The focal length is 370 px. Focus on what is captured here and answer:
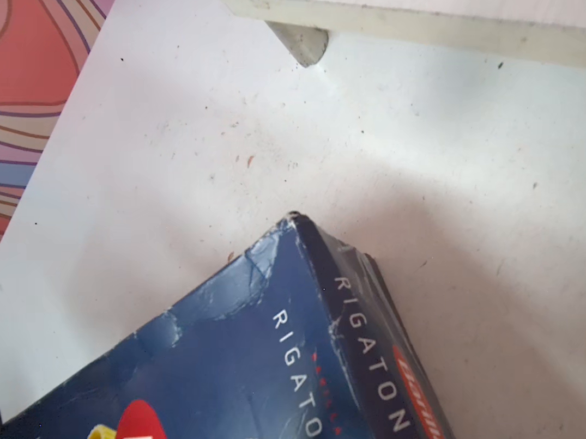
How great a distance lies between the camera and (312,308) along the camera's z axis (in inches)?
4.62

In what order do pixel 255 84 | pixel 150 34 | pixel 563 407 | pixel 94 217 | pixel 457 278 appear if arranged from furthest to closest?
pixel 150 34 → pixel 94 217 → pixel 255 84 → pixel 457 278 → pixel 563 407

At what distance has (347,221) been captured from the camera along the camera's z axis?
0.199 metres

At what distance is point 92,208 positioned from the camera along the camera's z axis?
364 mm

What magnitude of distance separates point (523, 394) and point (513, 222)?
67mm

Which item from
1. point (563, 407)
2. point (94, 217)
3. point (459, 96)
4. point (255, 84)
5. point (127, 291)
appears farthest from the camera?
point (94, 217)

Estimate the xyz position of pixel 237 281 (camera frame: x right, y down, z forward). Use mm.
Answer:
(-20, 22, 141)

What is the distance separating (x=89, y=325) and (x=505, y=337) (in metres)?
0.308

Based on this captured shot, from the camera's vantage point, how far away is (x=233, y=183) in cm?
26.3

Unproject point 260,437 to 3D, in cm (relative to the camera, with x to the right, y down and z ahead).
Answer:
(-1.0, 6.6, 11.6)

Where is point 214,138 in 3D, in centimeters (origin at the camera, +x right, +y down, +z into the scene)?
(-5.5, -5.4, 28.9)

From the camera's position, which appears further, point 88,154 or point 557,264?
point 88,154

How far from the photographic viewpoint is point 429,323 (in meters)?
0.157

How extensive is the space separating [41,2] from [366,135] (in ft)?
1.474

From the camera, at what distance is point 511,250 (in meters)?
0.145

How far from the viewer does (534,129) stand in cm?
15.4

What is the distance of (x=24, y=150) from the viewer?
1.677 ft

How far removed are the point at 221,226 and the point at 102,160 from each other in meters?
0.182

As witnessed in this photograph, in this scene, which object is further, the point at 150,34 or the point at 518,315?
the point at 150,34

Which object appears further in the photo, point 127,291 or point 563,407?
point 127,291

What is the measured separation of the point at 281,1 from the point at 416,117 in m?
0.083

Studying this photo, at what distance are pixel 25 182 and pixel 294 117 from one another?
427mm

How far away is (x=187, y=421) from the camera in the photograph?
0.136m
